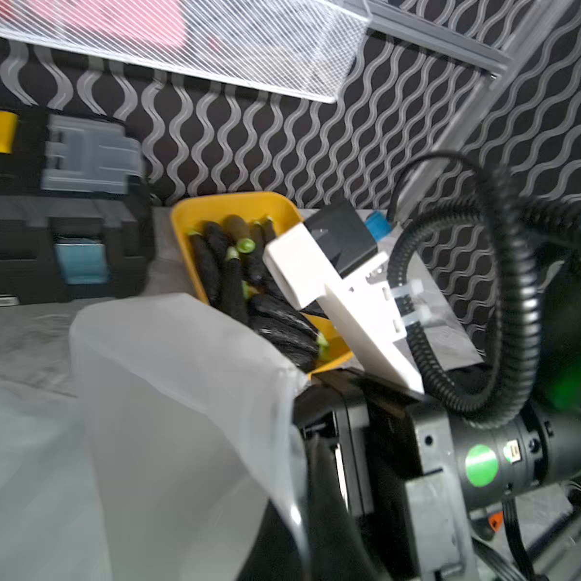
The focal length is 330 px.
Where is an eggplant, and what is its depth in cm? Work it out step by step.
Pixel: (205, 261)
Endpoints: (194, 231), (219, 297)
Span in the image = sqrt((219 - 194)**2 + (297 - 231)**2) = 71 px
Actual span ~ 12.5 cm
Depth = focal length * actual span / span in the image = 330 * 12.5 / 71 = 58.1 cm
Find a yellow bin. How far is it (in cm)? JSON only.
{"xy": [253, 204], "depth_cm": 63.6}
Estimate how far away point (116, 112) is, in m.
0.495
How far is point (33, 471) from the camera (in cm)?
35.3
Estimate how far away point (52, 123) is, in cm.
39.4
